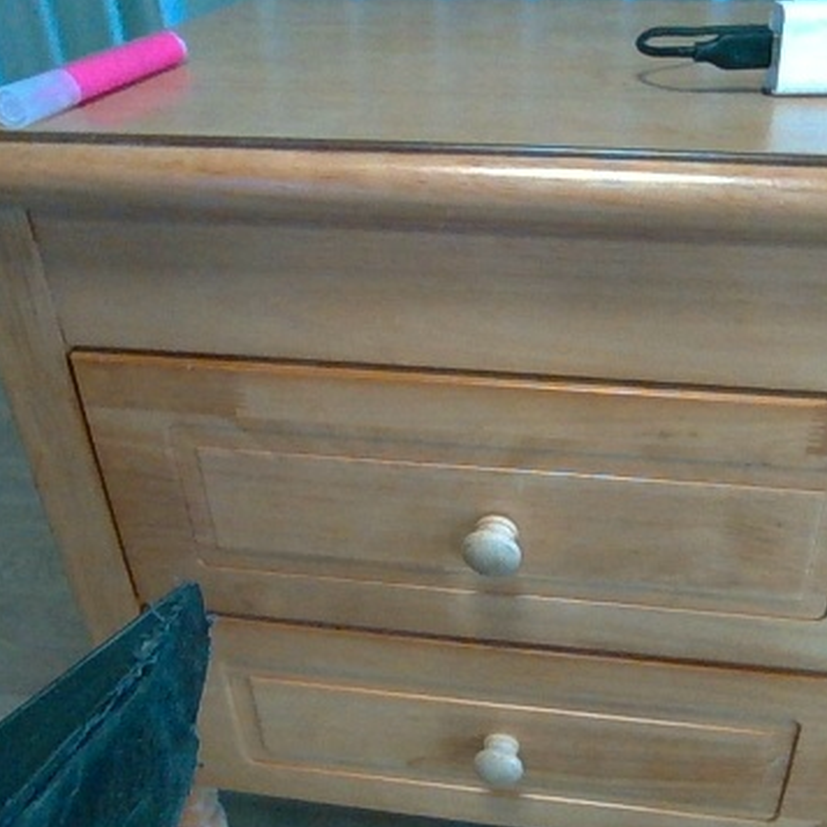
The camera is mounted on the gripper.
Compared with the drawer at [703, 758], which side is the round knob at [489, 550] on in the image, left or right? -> left
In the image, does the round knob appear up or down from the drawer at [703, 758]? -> up
